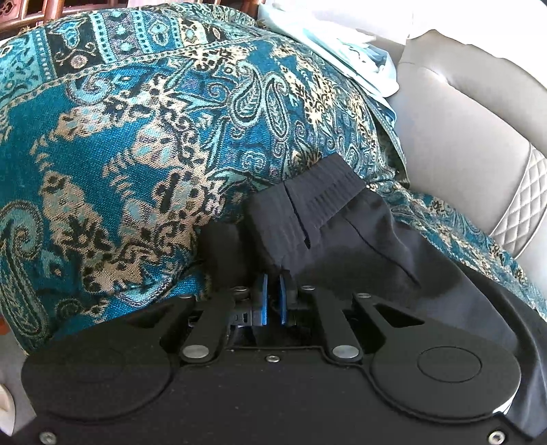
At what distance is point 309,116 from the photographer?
25.1 cm

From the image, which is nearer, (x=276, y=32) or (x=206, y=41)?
(x=206, y=41)

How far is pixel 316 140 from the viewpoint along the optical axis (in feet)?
0.84

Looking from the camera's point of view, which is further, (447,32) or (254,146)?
(447,32)

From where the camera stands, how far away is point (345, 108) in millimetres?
319

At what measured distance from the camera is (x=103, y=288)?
11.4cm

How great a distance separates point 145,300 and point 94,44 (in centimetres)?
17.0

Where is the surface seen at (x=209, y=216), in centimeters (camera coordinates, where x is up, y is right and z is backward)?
(-0.1, -4.4, -17.1)

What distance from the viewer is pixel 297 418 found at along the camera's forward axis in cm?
3.8

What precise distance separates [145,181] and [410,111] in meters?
0.48

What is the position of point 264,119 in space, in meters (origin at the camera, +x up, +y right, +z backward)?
(0.080, -0.007, -0.202)

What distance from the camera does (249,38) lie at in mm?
242

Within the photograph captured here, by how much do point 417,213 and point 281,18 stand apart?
1.324 feet

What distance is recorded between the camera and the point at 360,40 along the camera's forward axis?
1.728 ft

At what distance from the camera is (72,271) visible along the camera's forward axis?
0.10 metres

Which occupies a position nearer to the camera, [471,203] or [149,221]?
[149,221]

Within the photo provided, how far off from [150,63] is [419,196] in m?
0.45

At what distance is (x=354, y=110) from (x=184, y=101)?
0.898 ft

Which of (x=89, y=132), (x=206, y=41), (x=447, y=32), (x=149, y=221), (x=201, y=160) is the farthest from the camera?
(x=447, y=32)

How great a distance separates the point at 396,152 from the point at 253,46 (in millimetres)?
311

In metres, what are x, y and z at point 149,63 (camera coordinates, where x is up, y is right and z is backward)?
(0.103, -0.084, -0.136)

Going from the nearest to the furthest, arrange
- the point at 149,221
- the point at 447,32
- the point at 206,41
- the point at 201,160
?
the point at 149,221 → the point at 201,160 → the point at 206,41 → the point at 447,32

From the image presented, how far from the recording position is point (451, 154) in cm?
37.6
